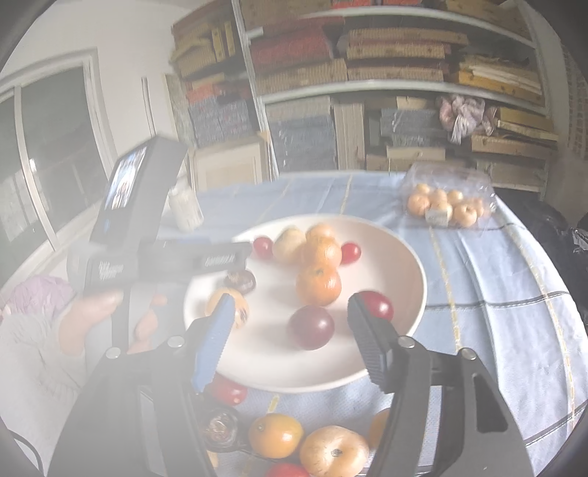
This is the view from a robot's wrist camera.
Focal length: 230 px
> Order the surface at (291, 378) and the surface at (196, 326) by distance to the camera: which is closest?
The surface at (196, 326).
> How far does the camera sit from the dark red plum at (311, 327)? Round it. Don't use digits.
Sixteen centimetres.
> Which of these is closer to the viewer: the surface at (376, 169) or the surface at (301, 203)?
The surface at (301, 203).
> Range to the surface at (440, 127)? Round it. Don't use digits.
Ninety-one centimetres.
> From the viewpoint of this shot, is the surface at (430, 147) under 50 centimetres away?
Nope.
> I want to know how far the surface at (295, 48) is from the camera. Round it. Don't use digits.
Eighty-five centimetres.
